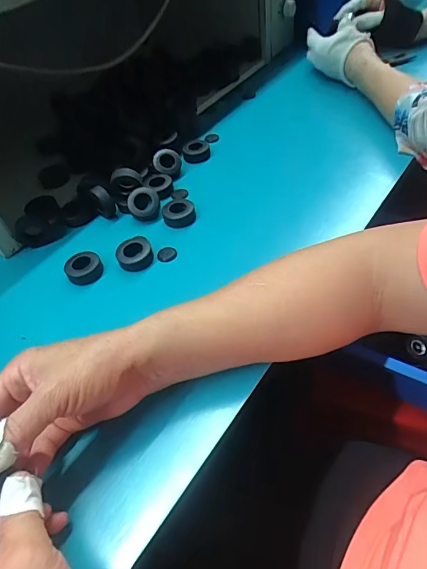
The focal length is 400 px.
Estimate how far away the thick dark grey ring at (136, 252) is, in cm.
42.9
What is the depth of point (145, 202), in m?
0.472
